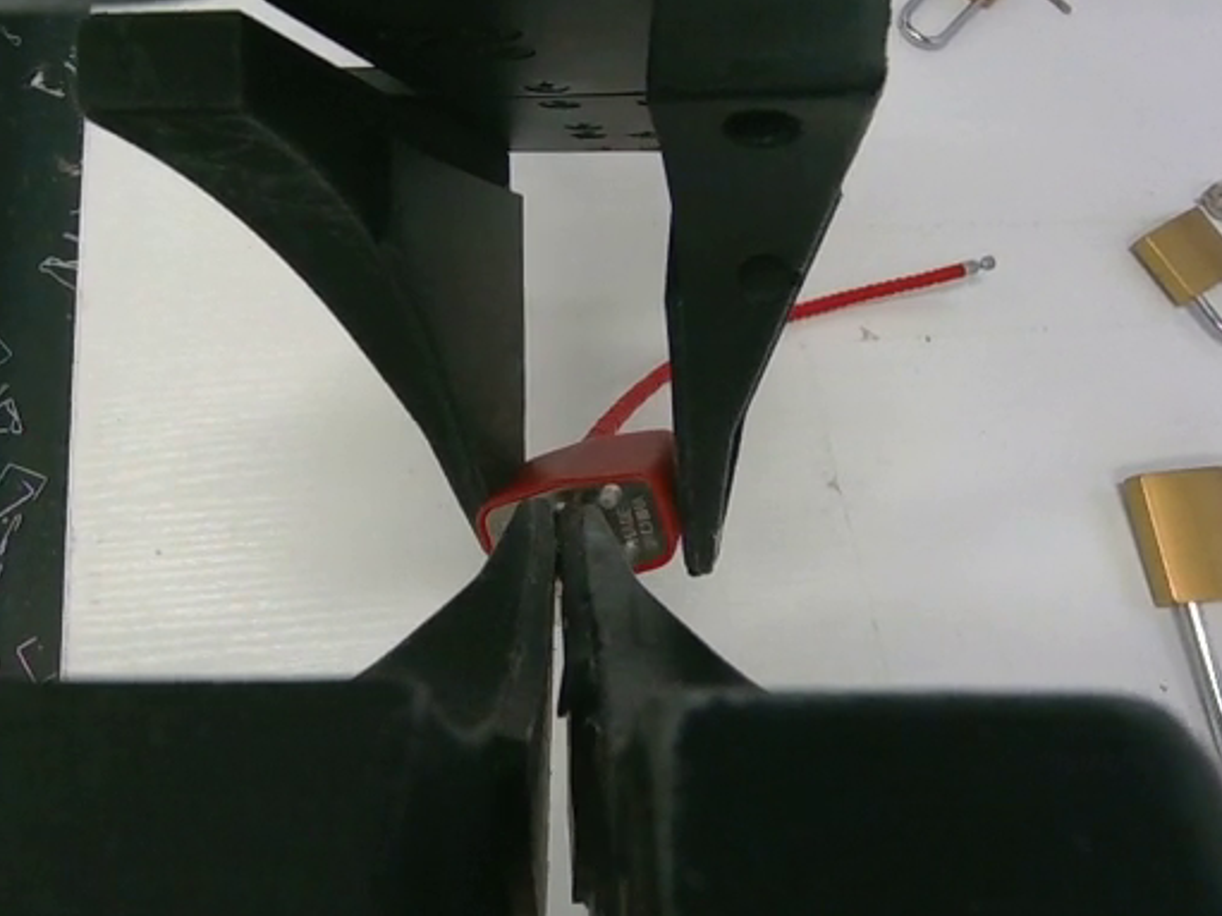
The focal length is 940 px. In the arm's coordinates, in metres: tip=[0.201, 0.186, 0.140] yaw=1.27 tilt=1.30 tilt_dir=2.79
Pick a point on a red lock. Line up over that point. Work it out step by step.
Red lock: at (618, 474)
Spot straight below the gripper: (481, 664)
Offset right in the picture: about 0.010 m
Offset up in the picture: about 0.011 m
Picture right, in the arm's axes = (cos(yaw), sin(yaw)) = (cos(1.27), sin(1.27)) = (0.296, 0.955)
Picture up, in the arm's axes = (-sin(yaw), cos(yaw)) = (-0.955, 0.296)
Move = offset right * picture right + offset up * picture up = 0.010 * (0.296, 0.955) + 0.011 * (-0.955, 0.296) = (-0.008, 0.013) m
Goal = tip + move = (0.201, 0.186) + (-0.008, 0.013) = (0.193, 0.199) m
Distance to move = sqrt((-0.008)^2 + 0.013^2) = 0.015 m
Lined up to begin with (within 0.02 m)? 0.015 < 0.02, so yes
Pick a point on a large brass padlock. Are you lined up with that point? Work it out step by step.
Large brass padlock: at (1218, 532)
Spot straight below the gripper: (481, 664)
Offset right in the picture: about 0.247 m
Offset up in the picture: about 0.047 m
Picture right, in the arm's axes = (cos(yaw), sin(yaw)) = (cos(1.27), sin(1.27)) = (0.296, 0.955)
Picture up, in the arm's axes = (-sin(yaw), cos(yaw)) = (-0.955, 0.296)
Move = offset right * picture right + offset up * picture up = 0.247 * (0.296, 0.955) + 0.047 * (-0.955, 0.296) = (0.028, 0.250) m
Goal = tip + move = (0.201, 0.186) + (0.028, 0.250) = (0.229, 0.436) m
Distance to move = sqrt(0.028^2 + 0.250^2) = 0.252 m
Lined up (within 0.02 m)? 0.252 >= 0.02, so no
